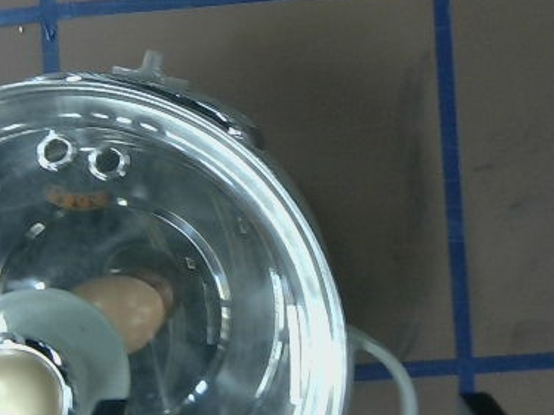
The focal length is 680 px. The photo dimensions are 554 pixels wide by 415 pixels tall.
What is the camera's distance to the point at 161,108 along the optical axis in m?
0.286

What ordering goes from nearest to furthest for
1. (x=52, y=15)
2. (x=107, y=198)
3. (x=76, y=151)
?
(x=76, y=151) → (x=107, y=198) → (x=52, y=15)

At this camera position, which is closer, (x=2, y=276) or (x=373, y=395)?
(x=2, y=276)

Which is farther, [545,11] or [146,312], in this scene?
[545,11]

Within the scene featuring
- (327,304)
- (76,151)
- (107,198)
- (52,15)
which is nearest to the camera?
(327,304)

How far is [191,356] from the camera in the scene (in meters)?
0.381

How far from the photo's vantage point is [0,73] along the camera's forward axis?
0.413m

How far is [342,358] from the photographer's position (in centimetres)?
29.3

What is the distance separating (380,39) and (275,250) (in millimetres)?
175

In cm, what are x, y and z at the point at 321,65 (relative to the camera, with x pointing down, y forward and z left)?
(-8.6, 41.3, -2.7)

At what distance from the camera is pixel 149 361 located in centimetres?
38.1

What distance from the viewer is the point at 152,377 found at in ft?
1.253

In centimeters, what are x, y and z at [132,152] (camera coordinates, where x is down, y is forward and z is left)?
(-2.7, 33.6, 7.2)

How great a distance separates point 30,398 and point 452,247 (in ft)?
0.889

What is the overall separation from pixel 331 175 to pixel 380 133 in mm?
39

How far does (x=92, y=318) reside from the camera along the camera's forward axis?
26.1 centimetres

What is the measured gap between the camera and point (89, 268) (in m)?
0.377

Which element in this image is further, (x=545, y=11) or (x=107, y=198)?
(x=545, y=11)

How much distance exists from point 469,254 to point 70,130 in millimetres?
246

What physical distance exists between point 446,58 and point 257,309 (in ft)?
0.620

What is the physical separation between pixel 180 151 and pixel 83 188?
3.05 inches

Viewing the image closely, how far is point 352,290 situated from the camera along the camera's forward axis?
0.421m

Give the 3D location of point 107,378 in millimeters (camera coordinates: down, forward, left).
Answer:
(64, 256, 63)
